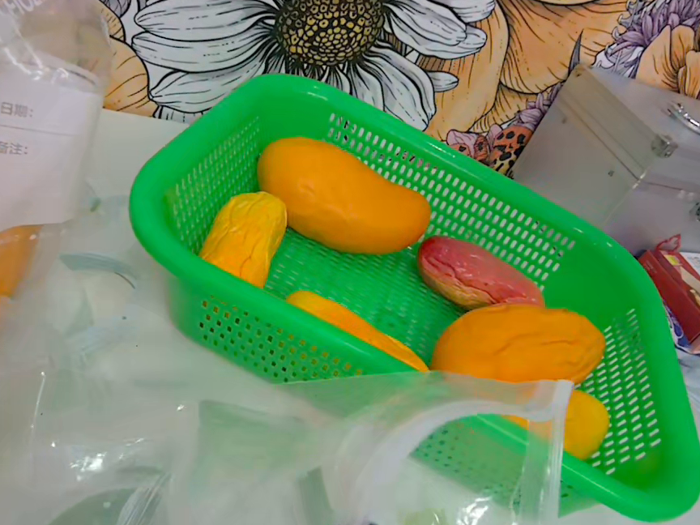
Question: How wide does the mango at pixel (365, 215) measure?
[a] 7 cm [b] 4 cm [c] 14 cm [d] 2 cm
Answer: [a]

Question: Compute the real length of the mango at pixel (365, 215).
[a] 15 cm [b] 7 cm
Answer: [a]

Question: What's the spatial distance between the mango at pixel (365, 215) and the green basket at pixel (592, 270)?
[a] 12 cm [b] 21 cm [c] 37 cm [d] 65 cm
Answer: [b]

